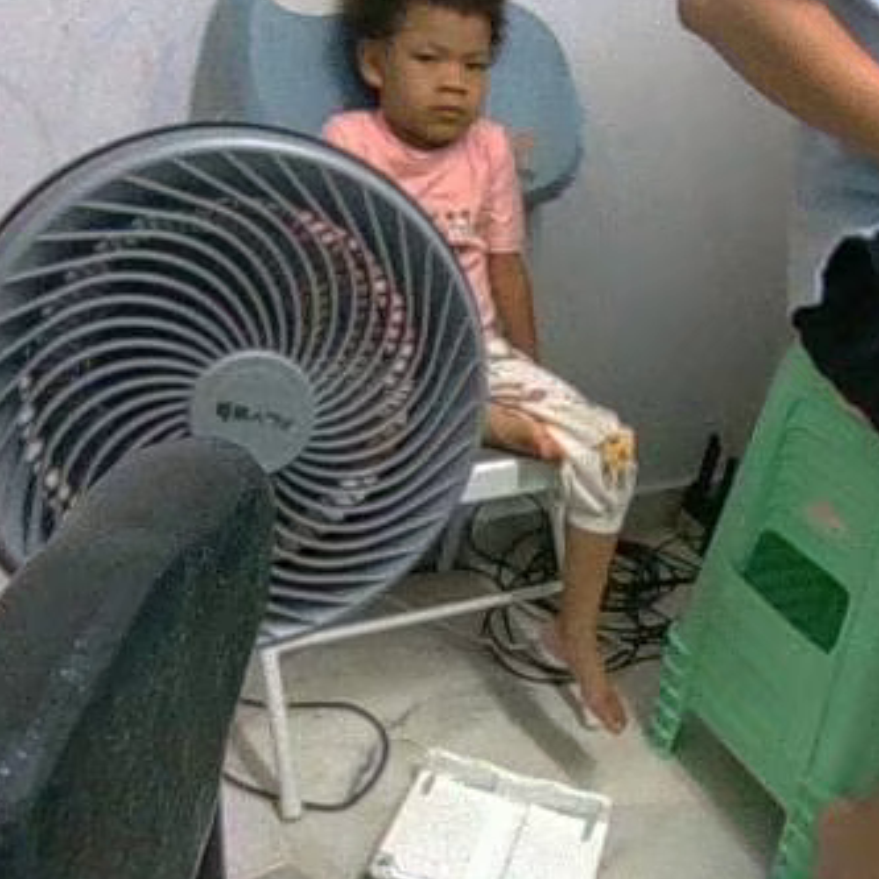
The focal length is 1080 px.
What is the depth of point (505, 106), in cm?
131.1
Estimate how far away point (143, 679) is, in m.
0.07
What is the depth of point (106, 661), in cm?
6.4
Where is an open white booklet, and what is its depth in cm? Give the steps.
Pixel: (492, 843)
Opposite edges: (396, 809), (597, 874)
Size in pixels = √((597 - 396)² + (874 - 809)²) = 211 px
Actual size ≈ 22.4 cm
Distance from the camera = focal length · actual size / size in pixels = 1080 · 22.4 / 211 = 114.7 cm
